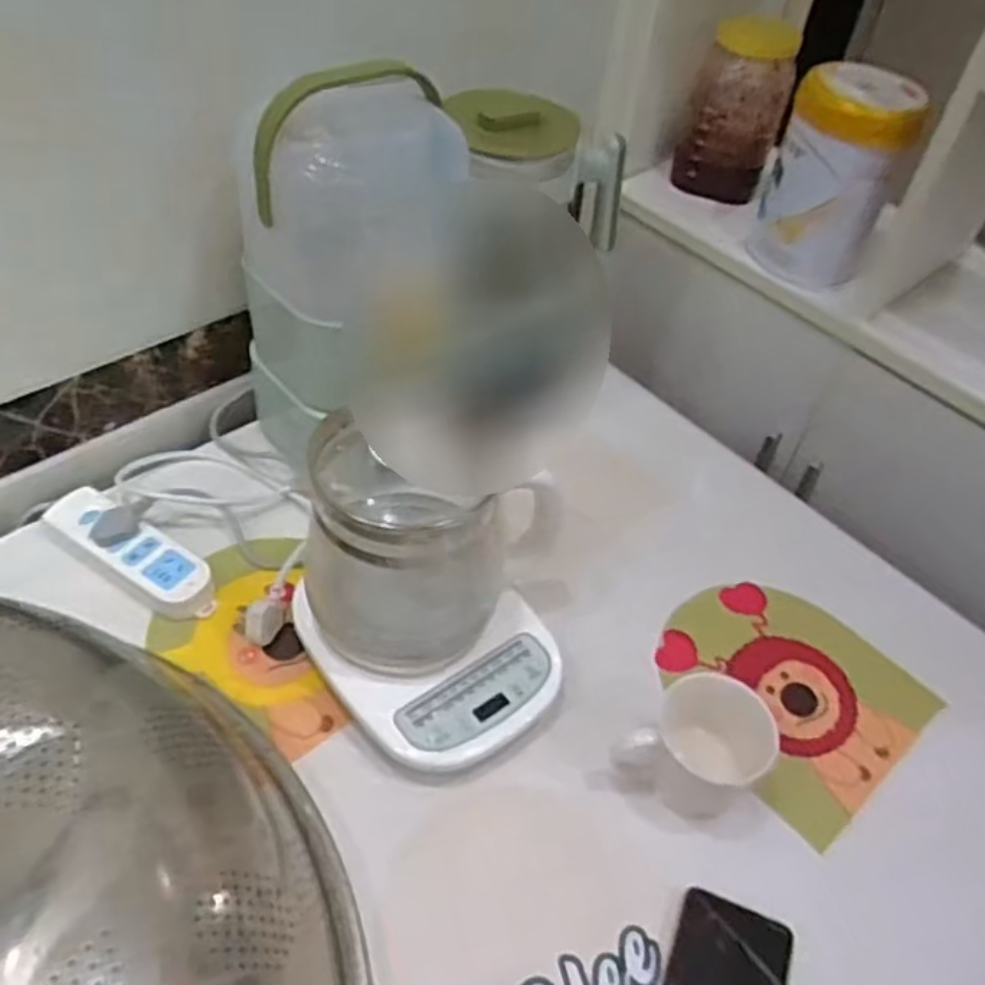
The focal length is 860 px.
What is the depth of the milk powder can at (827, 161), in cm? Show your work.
Endpoints: (878, 67), (788, 282)
Physical size ≈ 24.5 cm
Apparent size = √((878 − 788)² + (282 − 67)²) = 233 px
Depth = focal length × physical size ÷ apparent size = 860 × 24.5 ÷ 233 = 90.4 cm
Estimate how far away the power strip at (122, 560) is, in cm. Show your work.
Endpoints: (56, 502), (213, 609)
Physical size ≈ 16.3 cm
Apparent size = √((213 − 56)² + (609 − 502)²) = 190 px
Depth = focal length × physical size ÷ apparent size = 860 × 16.3 ÷ 190 = 73.8 cm
